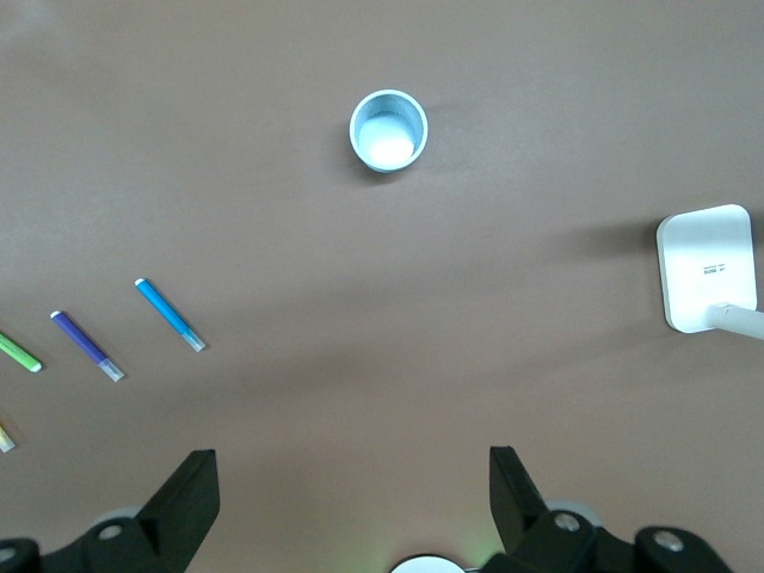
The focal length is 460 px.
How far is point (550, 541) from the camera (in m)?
0.10
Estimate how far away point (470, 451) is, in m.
0.69
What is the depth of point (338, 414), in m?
0.69
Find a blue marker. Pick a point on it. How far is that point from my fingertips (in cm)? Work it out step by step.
Where the fingertips would meet: at (354, 456), depth: about 16.4 cm
Blue marker: at (147, 289), depth: about 65.1 cm
Ahead = object depth - fingertip depth = 65.1 - 16.4 = 48.7 cm
Right of the fingertips: about -32.5 cm
Down from the fingertips: about -5.8 cm
Total distance = sqrt(ahead^2 + right^2 + down^2) = sqrt(48.7^2 + (-32.5)^2 + (-5.8)^2) = 58.8 cm
